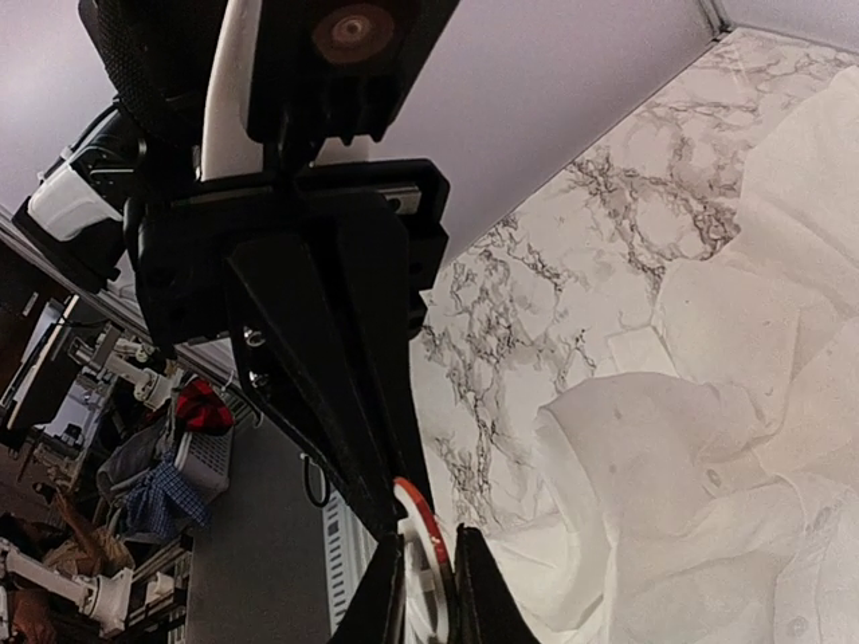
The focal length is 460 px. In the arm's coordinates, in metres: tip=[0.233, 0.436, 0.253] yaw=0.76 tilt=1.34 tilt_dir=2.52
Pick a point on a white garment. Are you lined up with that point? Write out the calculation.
White garment: pixel (651, 509)
Going straight down, the gripper lands at: (669, 614)
Gap right in the picture ~ 0.031 m (as if seen from straight overhead; perspective puts the point's pixel left of the landing spot)
Gap up in the picture ~ 0.027 m
Picture right, in the arm's axes = (cos(yaw), sin(yaw)) = (cos(0.76), sin(0.76)) = (0.725, 0.689)
Picture up, in the arm's axes = (-sin(yaw), cos(yaw)) = (-0.689, 0.725)
Move = gap right * picture right + gap up * picture up = 0.031 * (0.725, 0.689) + 0.027 * (-0.689, 0.725) = (0.004, 0.041) m
Goal = tip + move = (0.233, 0.436) + (0.004, 0.041) = (0.237, 0.477) m
Distance to move = sqrt(0.004**2 + 0.041**2) = 0.041 m
Lined up (within 0.02 m)? 0.041 >= 0.02, so no
